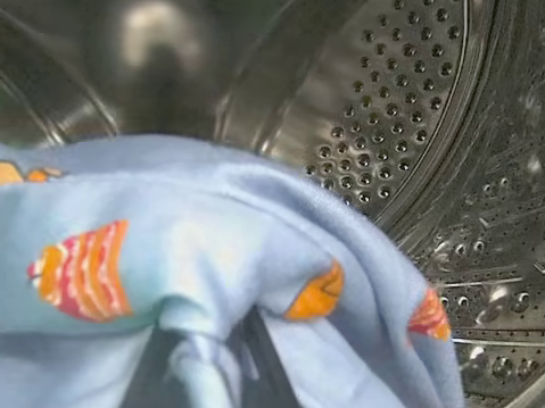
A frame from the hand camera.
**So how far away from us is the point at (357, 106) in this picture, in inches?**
Around 16.8 in.

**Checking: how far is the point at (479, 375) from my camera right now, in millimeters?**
Around 341 mm.

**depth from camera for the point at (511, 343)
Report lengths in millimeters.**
Around 331 mm.

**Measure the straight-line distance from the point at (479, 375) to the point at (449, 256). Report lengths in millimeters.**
Around 97 mm.

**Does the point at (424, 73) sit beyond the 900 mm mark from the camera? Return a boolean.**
False

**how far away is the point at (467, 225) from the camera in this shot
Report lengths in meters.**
Around 0.414 m.

